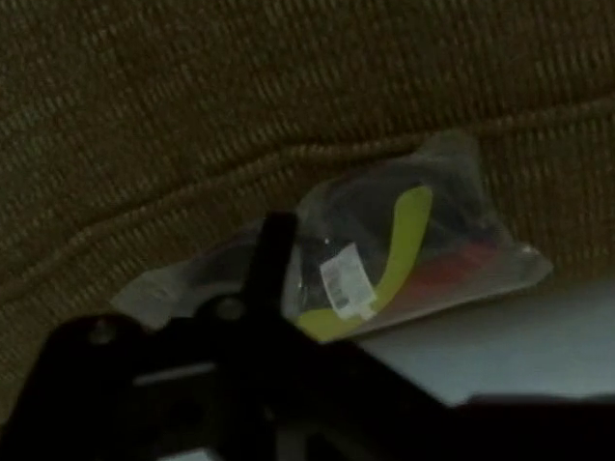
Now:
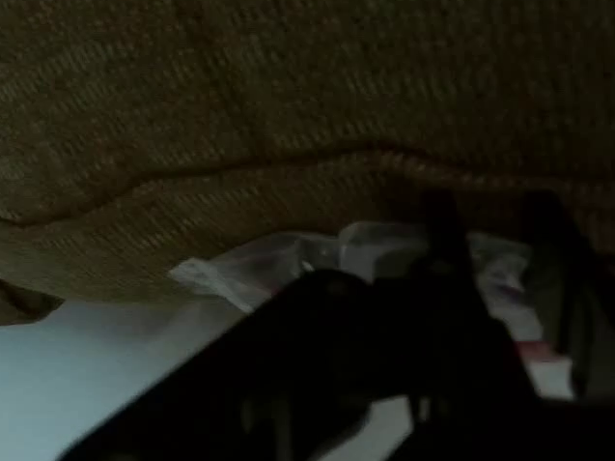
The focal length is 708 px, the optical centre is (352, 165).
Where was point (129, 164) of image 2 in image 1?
[67, 213]
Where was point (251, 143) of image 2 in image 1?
[181, 164]
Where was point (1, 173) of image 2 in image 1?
out of view
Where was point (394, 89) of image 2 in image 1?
[294, 85]
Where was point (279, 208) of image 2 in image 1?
[205, 224]
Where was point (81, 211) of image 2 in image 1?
[15, 275]
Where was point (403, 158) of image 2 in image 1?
[305, 145]
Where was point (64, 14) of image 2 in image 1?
[15, 80]
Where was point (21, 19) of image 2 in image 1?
out of view
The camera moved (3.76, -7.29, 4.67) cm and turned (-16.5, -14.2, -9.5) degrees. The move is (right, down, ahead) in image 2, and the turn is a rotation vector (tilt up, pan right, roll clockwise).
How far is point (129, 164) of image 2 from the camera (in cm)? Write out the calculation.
Same point in image 1: (67, 213)
Lens distortion: small
Without the rotation = (67, 213) rotated by (16.5, 14.2, 9.5) degrees = (264, -22)
Shift in y = -22 - 164 = -186 px
Pixels from centre = -22 - 165 = -187 px
Depth = (focal length * move down - pixels from centre * move ahead) / shift = (708 * (-7.29) - (-187) * 4.67) / (-186) = (-5161.32 - (-873.29)) / (-186) = -4288.03 / (-186) = 23.1 cm
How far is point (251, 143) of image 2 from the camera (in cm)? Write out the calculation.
Same point in image 1: (181, 164)
Lens distortion: small
Without the rotation = (181, 164) rotated by (16.5, 14.2, 9.5) degrees = (376, -58)
Shift in y = -58 - 143 = -201 px
Pixels from centre = -58 - 165 = -223 px
Depth = (focal length * move down - pixels from centre * move ahead) / shift = (708 * (-7.29) - (-223) * 4.67) / (-201) = (-5161.32 - (-1041.41)) / (-201) = -4119.91 / (-201) = 20.5 cm
